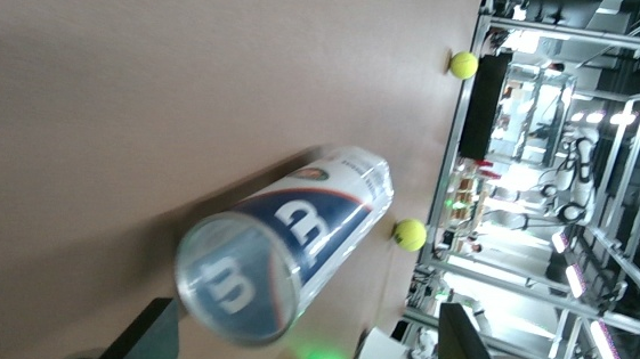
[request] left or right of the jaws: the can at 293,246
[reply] left
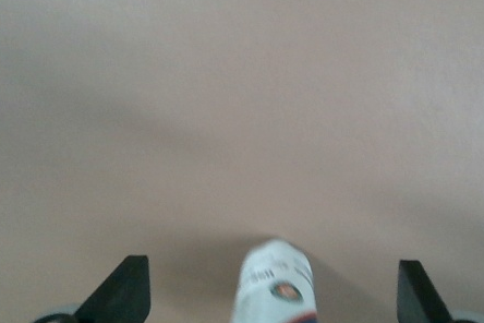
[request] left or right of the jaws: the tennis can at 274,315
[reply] left
